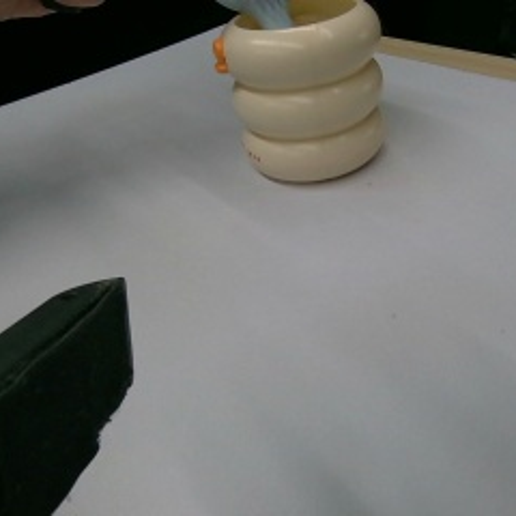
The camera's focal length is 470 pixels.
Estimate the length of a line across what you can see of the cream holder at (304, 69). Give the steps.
Real span ≈ 9.6 cm
Edges: (232, 94), (381, 87)
Span in pixels = √((381 − 232)² + (94 − 87)²) = 149 px
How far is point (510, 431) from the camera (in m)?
0.174
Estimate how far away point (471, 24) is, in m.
1.340
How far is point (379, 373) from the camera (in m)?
0.202
